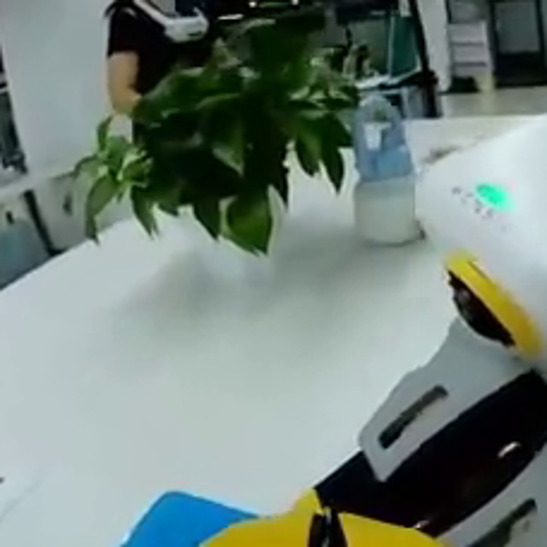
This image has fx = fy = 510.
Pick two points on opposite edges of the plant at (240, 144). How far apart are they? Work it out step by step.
Actual size ≈ 33.7 cm
Edge pixels: (137, 220), (337, 75)
Size in the image = √((337 - 137)² + (220 - 75)²) = 247 px
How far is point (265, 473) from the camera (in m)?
0.374
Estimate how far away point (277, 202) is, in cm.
61.3
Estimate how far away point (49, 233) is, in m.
3.421
